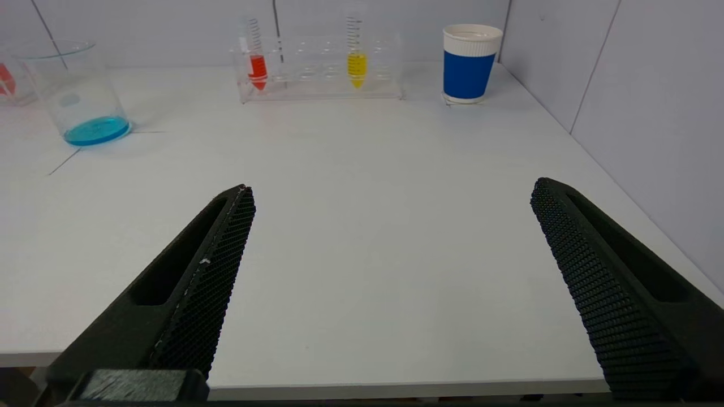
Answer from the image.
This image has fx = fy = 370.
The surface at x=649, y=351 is 14.5 cm above the work surface.
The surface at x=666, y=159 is 4.8 cm above the work surface.
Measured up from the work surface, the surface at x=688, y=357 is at 15.1 cm.
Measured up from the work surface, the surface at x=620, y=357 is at 13.6 cm.
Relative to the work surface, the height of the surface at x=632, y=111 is 6.4 cm.
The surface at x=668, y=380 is 14.5 cm above the work surface.
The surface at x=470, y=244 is 0.0 cm above the work surface.
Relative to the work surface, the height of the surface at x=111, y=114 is 2.9 cm.
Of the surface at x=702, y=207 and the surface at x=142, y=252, the surface at x=702, y=207 is higher.
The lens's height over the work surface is 21.3 cm.
